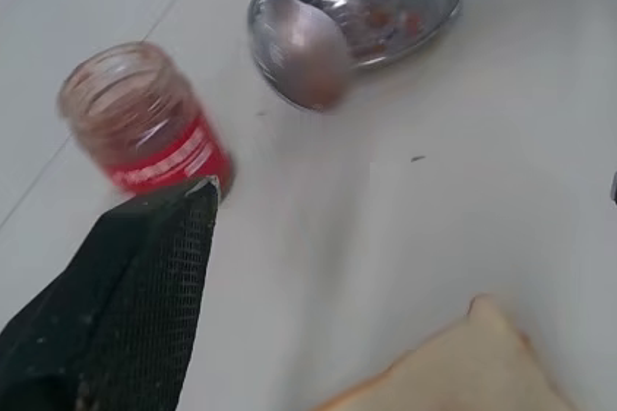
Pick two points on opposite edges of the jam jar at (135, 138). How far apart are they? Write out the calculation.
Actual size ~ 5.3 cm
Edge pixels: (96, 162), (198, 101)
Size in the image = sqrt((198 - 96)**2 + (162 - 101)**2) = 119 px
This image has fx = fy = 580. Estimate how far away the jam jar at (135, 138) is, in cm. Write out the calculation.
Depth = focal length * actual size / size in the image = 580 * 5.3 / 119 = 25.8 cm
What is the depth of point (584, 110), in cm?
29.8
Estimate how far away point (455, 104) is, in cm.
31.8
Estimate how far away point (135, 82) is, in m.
0.26
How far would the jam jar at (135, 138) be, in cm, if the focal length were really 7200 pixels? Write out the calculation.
Depth = focal length * actual size / size in the image = 7200 * 5.3 / 119 = 320.7 cm
